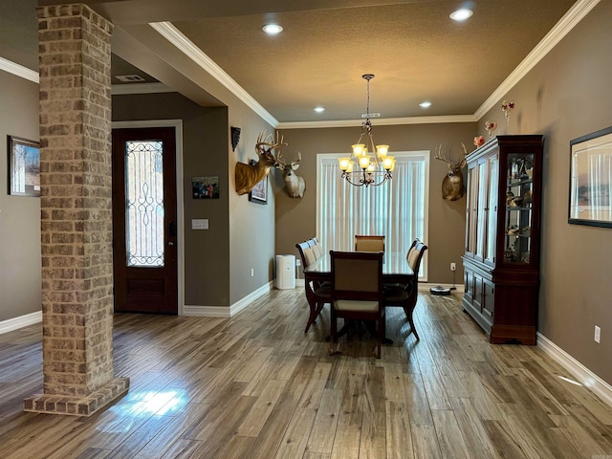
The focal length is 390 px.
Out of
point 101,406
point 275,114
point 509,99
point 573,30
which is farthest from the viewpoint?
point 275,114

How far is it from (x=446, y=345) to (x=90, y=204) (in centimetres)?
332

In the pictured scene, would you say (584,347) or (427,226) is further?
(427,226)

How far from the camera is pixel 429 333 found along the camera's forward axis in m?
4.19

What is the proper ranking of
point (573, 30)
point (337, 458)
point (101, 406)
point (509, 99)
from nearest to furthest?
point (337, 458), point (101, 406), point (573, 30), point (509, 99)

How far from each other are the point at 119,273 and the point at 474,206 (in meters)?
4.67

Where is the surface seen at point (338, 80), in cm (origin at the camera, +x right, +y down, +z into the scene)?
(40, -180, 469)

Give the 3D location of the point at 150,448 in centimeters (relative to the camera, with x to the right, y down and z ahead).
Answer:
(-84, 119, 210)

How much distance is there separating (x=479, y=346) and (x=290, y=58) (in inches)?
136

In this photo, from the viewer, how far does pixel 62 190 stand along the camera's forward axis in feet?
8.21

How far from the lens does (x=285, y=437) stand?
220 centimetres

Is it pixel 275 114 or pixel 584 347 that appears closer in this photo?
pixel 584 347

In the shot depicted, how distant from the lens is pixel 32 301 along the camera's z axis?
457 cm

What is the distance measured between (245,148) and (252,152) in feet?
1.06

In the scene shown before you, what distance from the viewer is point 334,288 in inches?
140

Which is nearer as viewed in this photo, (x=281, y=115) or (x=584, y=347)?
(x=584, y=347)

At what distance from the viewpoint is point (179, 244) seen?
16.1 ft

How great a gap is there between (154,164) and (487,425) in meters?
4.49

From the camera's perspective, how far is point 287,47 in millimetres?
3748

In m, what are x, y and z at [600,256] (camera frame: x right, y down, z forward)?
(2.10, 0.19, 2.77)

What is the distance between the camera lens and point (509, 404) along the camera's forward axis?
2.60m

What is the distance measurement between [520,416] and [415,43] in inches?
125

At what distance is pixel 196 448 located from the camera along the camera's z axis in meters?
2.10
